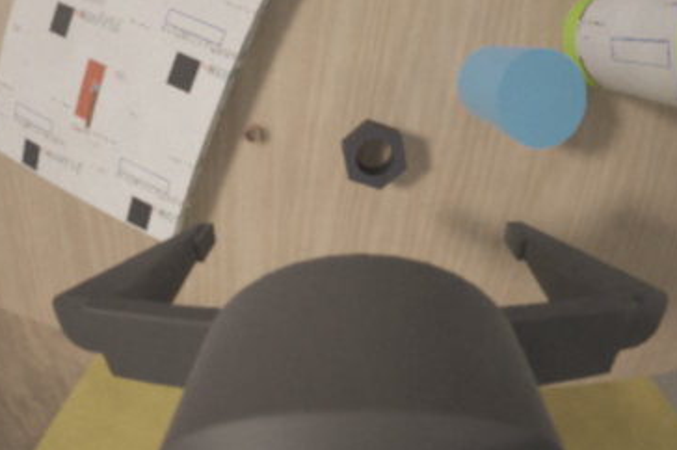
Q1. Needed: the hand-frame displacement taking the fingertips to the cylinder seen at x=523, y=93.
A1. 6.8 cm right, 4.1 cm up and 4.4 cm forward.

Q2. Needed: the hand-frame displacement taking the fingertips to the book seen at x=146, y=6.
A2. 11.3 cm left, 8.4 cm up and 8.7 cm forward.

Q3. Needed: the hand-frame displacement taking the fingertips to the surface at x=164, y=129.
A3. 10.6 cm left, 1.7 cm up and 8.5 cm forward.

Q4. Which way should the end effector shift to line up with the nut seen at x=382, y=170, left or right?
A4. Right.

